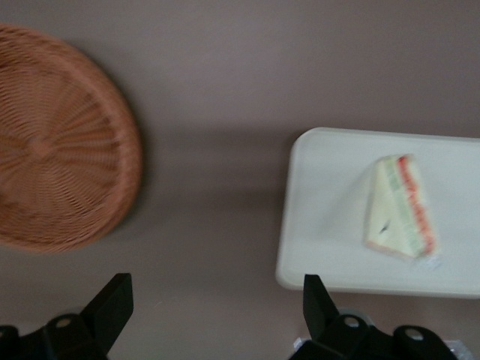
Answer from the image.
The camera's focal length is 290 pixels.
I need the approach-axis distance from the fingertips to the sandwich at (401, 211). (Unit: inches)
10.7 in

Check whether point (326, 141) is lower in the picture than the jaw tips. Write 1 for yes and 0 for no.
0

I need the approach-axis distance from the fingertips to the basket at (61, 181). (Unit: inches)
10.6 in

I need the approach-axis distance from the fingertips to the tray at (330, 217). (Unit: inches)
11.4 in

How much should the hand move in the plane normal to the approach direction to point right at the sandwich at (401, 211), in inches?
10.0 in right; 1.4 in down

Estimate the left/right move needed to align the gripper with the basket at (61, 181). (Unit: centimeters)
25.2 cm left

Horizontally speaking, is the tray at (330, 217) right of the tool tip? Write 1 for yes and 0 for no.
1

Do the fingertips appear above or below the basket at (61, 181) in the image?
below

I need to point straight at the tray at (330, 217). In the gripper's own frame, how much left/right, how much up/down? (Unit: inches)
6.0 in right; 2.0 in down

